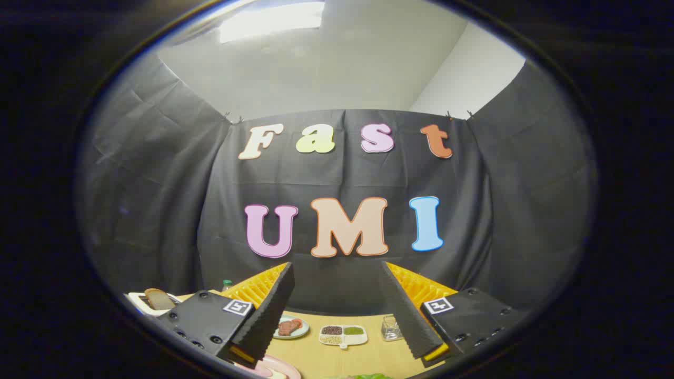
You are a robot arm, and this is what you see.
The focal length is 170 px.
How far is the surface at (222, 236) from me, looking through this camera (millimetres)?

The surface at (222, 236) sits 768 millimetres from the camera.

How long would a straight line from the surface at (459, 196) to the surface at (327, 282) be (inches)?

The vector from the surface at (459, 196) to the surface at (327, 282) has a length of 32.9 inches.

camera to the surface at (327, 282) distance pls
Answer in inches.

The estimated depth of the surface at (327, 282) from the camera is 26.9 inches.

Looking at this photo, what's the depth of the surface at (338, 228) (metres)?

In camera coordinates, the surface at (338, 228) has a depth of 0.758 metres.

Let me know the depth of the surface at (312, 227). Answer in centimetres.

The surface at (312, 227) is at a depth of 77.1 centimetres.

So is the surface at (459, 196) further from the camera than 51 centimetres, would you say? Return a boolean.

true

